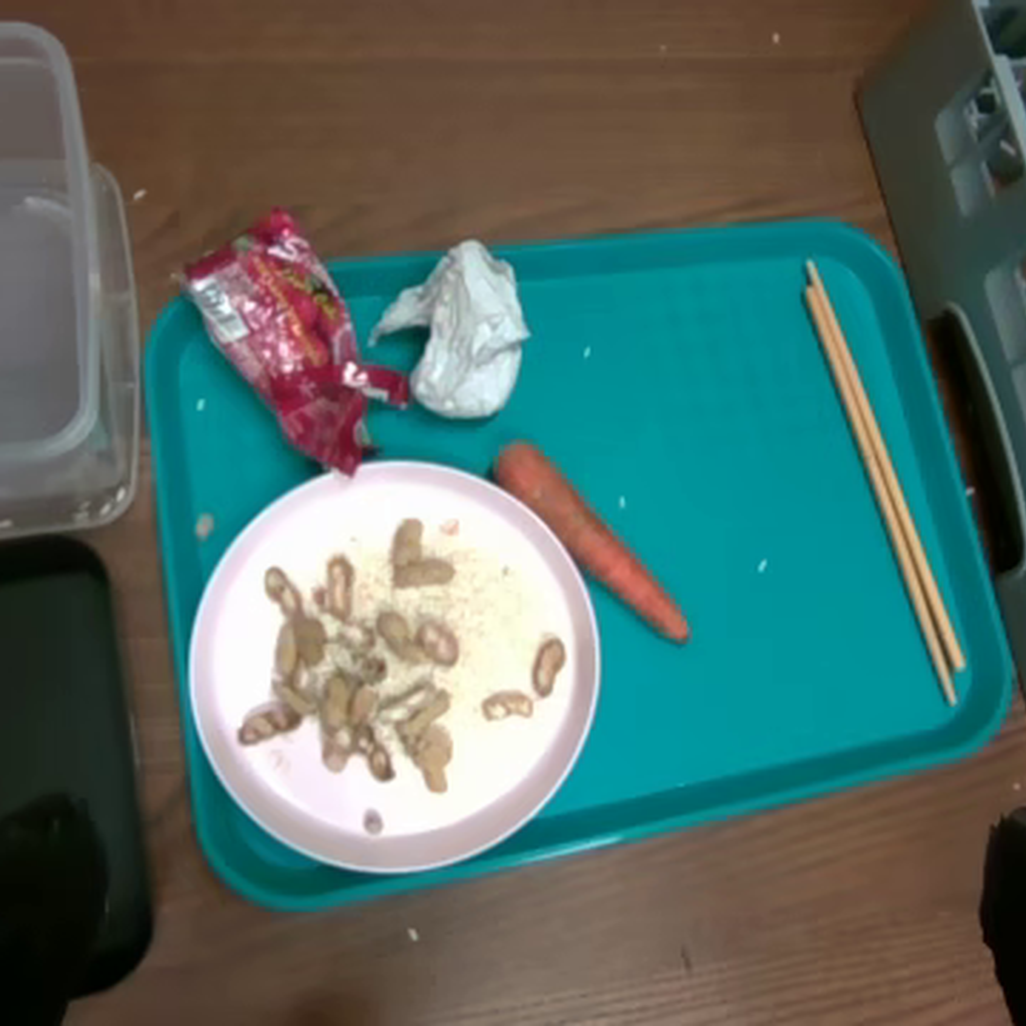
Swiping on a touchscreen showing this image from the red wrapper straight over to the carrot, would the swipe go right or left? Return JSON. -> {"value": "right"}
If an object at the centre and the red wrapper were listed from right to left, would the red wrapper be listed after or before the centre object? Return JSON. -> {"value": "after"}
